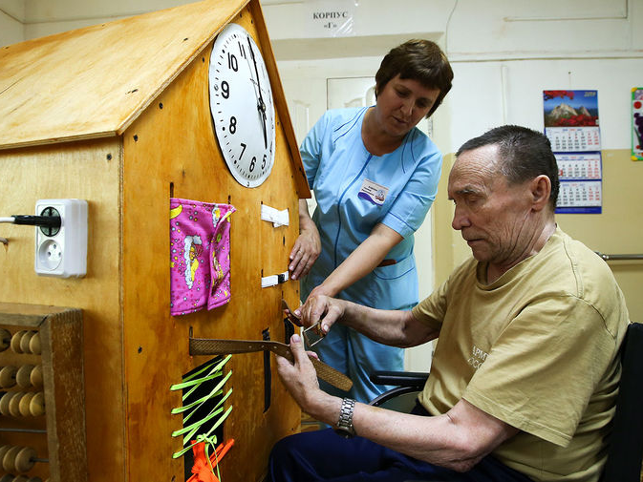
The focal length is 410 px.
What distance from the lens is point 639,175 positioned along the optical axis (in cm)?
291

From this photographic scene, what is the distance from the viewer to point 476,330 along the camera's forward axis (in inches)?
42.0

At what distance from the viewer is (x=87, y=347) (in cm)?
63

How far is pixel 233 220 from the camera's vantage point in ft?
3.23

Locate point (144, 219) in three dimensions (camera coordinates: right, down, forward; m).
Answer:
(-0.28, -0.04, 0.66)

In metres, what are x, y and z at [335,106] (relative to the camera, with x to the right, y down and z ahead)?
(0.11, -1.02, 3.09)

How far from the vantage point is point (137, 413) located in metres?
0.65

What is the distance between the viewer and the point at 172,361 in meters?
0.75

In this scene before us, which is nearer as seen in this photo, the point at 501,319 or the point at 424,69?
the point at 501,319

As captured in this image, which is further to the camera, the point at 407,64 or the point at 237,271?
the point at 407,64

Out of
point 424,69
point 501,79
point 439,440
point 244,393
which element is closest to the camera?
point 439,440

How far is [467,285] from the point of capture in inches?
48.1

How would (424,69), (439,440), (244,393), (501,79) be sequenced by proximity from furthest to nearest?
(501,79) > (424,69) > (244,393) > (439,440)

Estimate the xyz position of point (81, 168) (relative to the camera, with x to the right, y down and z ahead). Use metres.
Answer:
(-0.36, -0.11, 0.62)

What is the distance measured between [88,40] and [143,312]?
2.48 feet

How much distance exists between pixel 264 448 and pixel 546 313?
2.81 feet

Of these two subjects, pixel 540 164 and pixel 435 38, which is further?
pixel 435 38

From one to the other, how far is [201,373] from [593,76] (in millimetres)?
3310

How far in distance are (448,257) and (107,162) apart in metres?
2.68

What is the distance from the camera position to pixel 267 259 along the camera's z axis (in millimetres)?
1194

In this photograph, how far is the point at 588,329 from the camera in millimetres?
848

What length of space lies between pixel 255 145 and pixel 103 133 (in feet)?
1.72

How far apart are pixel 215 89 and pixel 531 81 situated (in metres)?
2.77
